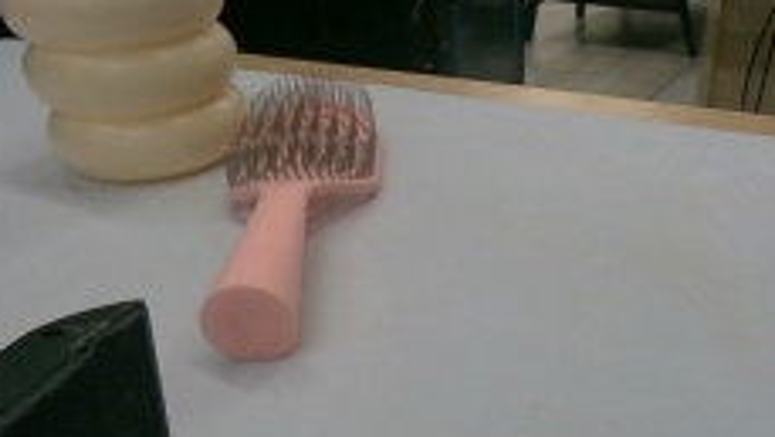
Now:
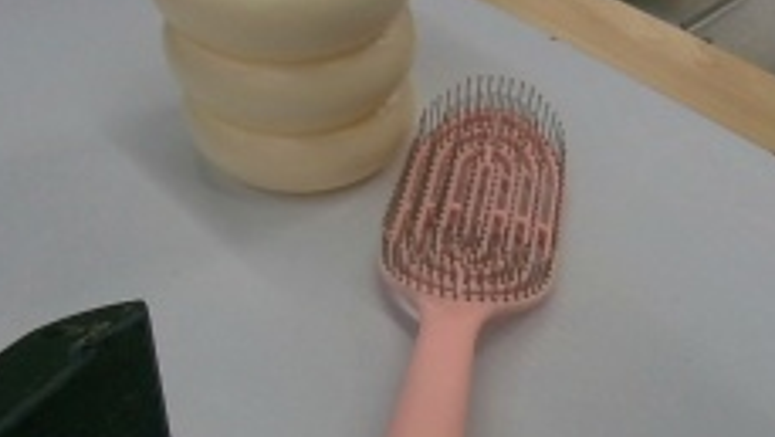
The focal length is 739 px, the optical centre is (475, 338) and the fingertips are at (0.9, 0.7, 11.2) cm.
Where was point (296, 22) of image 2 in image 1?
[125, 8]
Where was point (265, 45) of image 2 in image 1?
[104, 34]
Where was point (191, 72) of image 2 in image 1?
[49, 84]
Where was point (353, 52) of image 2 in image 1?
[179, 41]
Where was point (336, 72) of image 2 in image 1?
[168, 60]
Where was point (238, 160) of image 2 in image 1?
[98, 158]
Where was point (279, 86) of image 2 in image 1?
[122, 75]
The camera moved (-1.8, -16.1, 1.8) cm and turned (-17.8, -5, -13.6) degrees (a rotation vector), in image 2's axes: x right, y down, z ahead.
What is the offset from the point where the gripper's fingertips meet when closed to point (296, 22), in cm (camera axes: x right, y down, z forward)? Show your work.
In image 1: (125, 8)
Lens distortion: small
Without the rotation = (125, 8) rotated by (17.8, 5, 13.6) degrees = (262, -391)
Shift in y = -391 - 22 = -413 px
Pixels from centre = -391 - 338 = -729 px
Depth = (focal length * move down - pixels from centre * move ahead) / shift = (739 * (-16.1) - (-729) * 1.8) / (-413) = (-11897.9 - (-1312.2)) / (-413) = -10585.7 / (-413) = 25.6 cm
Right of the camera = (x - centre x) * depth / focal length = (296 - 475) * 25.6 / 739 = -6.2 cm
Down from the camera = (y - centre y) * depth / focal length = (22 - 338) * 25.6 / 739 = -10.9 cm
Offset = (right, down, depth) - fingertips = (-6.2, -10.9, 25.6) - (0.9, 0.7, 11.2) = (-7.1, -11.6, 14.4) cm
Would the fingertips close on that exact spot? no
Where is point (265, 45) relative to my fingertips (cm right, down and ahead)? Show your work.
In image 1: (104, 34)
Lens distortion: small
Without the rotation = (104, 34) rotated by (17.8, 5, 13.6) degrees = (234, -358)
Shift in y = -358 - 45 = -403 px
Pixels from centre = -358 - 338 = -696 px
Depth = (focal length * move down - pixels from centre * move ahead) / shift = (739 * (-16.1) - (-696) * 1.8) / (-403) = (-11897.9 - (-1252.8)) / (-403) = -10645.1 / (-403) = 26.4 cm
Right of the camera = (x - centre x) * depth / focal length = (265 - 475) * 26.4 / 739 = -7.5 cm
Down from the camera = (y - centre y) * depth / focal length = (45 - 338) * 26.4 / 739 = -10.5 cm
Offset = (right, down, depth) - fingertips = (-7.5, -10.5, 26.4) - (0.9, 0.7, 11.2) = (-8.4, -11.2, 15.2) cm
Would the fingertips close on that exact spot? no
